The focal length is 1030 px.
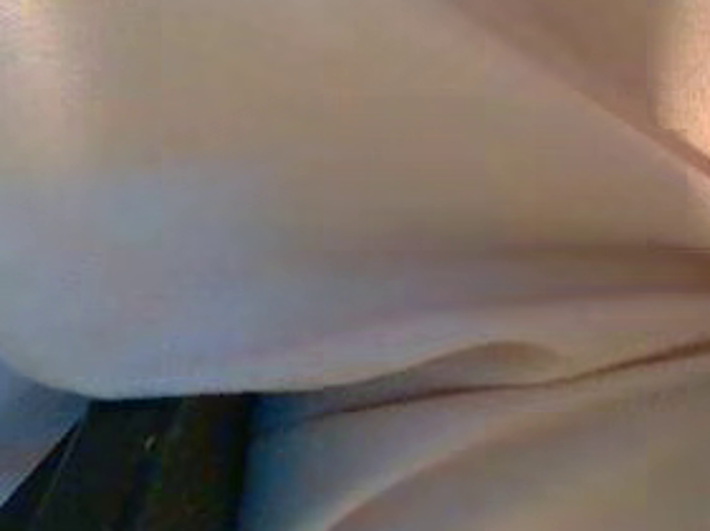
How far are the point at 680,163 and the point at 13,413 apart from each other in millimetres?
61

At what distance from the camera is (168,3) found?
72 millimetres

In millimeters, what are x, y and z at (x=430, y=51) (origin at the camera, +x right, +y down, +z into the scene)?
(6, -16, 77)

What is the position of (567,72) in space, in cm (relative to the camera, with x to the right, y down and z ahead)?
(1.7, -1.6, 8.2)

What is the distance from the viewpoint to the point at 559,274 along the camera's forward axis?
90 millimetres

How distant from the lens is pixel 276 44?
0.244ft

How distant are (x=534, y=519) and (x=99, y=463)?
3.9cm

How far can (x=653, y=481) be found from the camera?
0.096 metres

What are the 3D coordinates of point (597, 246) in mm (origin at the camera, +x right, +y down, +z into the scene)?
(22, -2, 89)

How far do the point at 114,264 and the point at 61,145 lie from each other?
0.033 ft

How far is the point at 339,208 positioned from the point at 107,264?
1.8cm

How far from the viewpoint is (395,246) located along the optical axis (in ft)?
0.283

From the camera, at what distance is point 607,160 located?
3.31 inches

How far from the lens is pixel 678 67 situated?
0.082 metres

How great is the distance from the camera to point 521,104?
3.17 inches

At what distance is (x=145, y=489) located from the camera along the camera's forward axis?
75 mm
